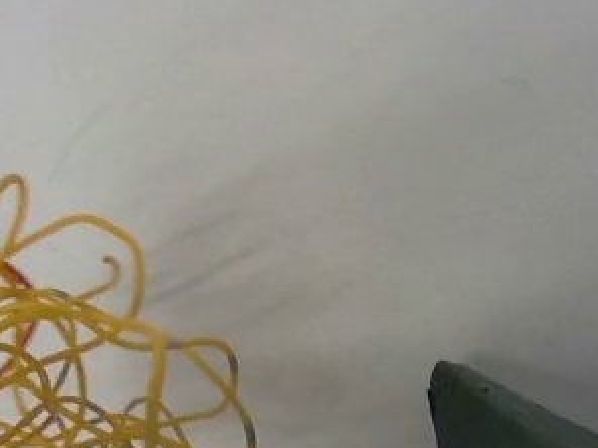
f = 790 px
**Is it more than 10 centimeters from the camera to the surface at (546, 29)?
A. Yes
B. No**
A.

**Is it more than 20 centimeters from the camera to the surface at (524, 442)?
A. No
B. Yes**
A.

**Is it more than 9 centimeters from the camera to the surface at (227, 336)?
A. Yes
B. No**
A.

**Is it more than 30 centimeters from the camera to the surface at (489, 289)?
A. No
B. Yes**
A.

